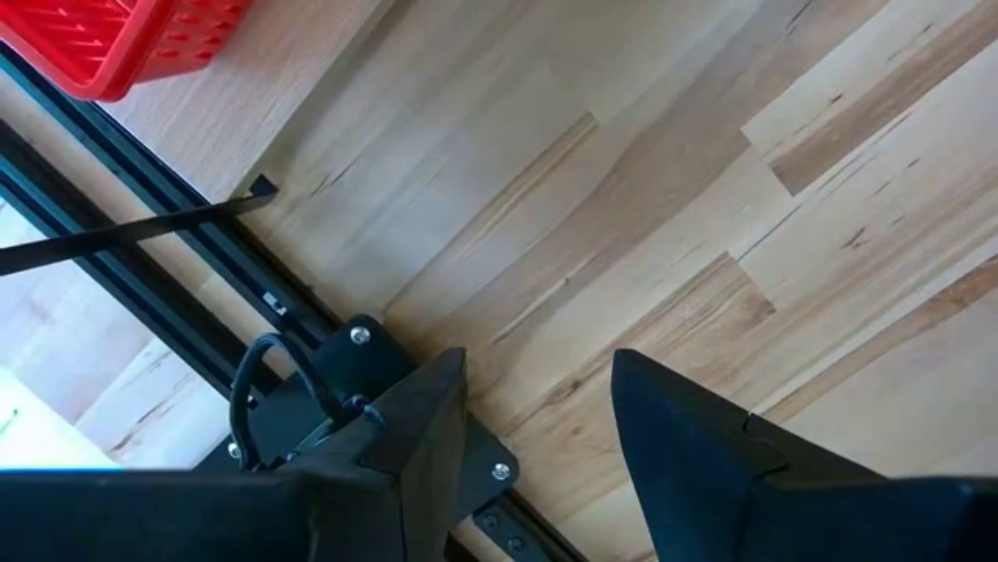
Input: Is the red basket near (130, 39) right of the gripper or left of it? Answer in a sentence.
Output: I'm going with left.
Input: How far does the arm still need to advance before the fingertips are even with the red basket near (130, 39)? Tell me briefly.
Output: About 2.6 inches.
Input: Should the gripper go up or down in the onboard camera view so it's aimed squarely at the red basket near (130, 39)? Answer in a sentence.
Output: The answer is up.
